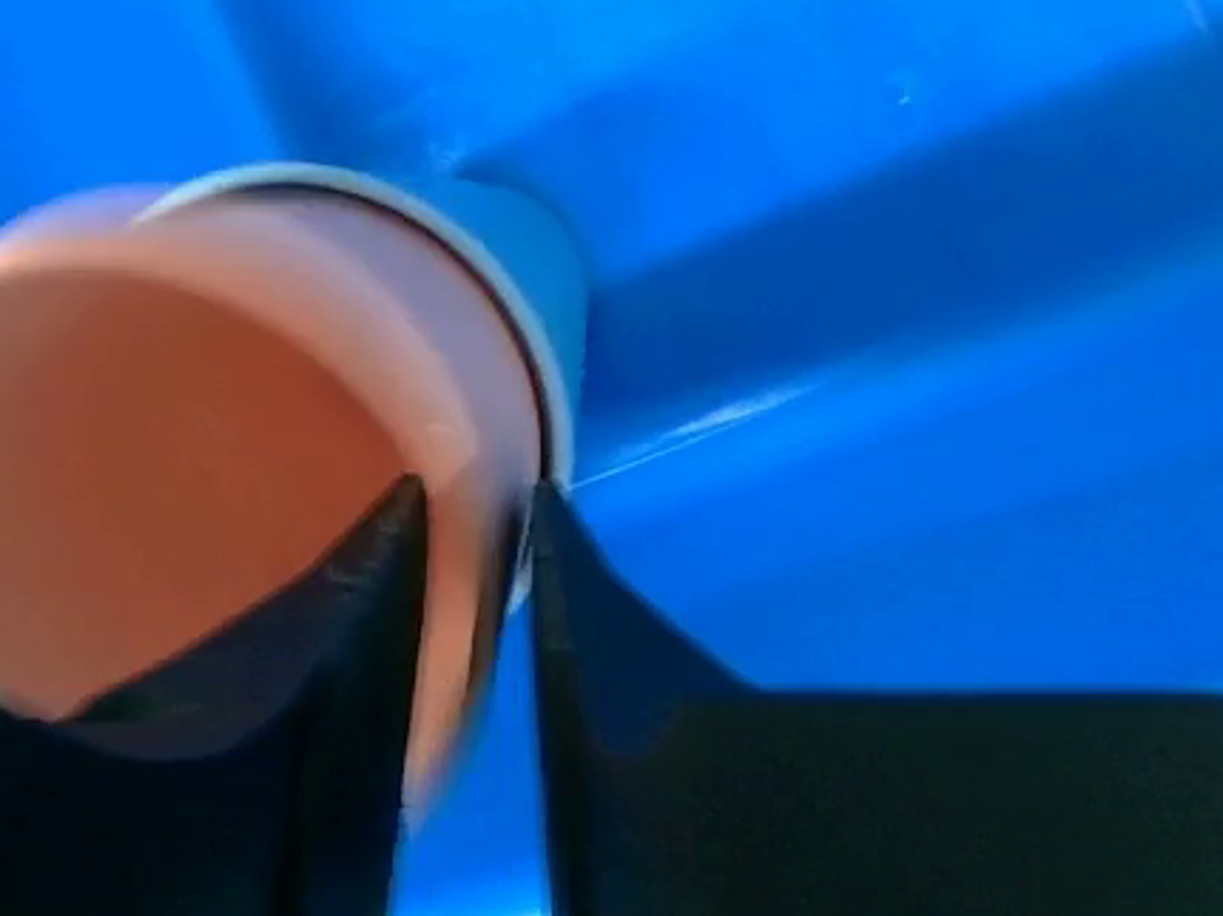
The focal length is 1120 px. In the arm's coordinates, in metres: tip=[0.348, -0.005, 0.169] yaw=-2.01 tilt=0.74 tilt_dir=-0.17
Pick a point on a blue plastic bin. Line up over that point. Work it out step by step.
Blue plastic bin: at (934, 38)
Spot straight below the gripper: (476, 499)
Offset right in the image ≈ 0.069 m
Offset up in the image ≈ 0.076 m
Image right, in the arm's axes = (cos(yaw), sin(yaw)) = (cos(-2.01), sin(-2.01)) = (-0.425, -0.905)
Image up, in the arm's axes = (-sin(yaw), cos(yaw)) = (0.905, -0.425)
Move = offset right × image right + offset up × image up = 0.069 × (-0.425, -0.905) + 0.076 × (0.905, -0.425) = (0.039, -0.095) m
Goal = tip + move = (0.348, -0.005) + (0.039, -0.095) = (0.387, -0.100) m
Distance to move = √(0.039² + (-0.095)²) = 0.103 m
Lined up before moving (within 0.02 m)? 0.103 ≥ 0.02, so no
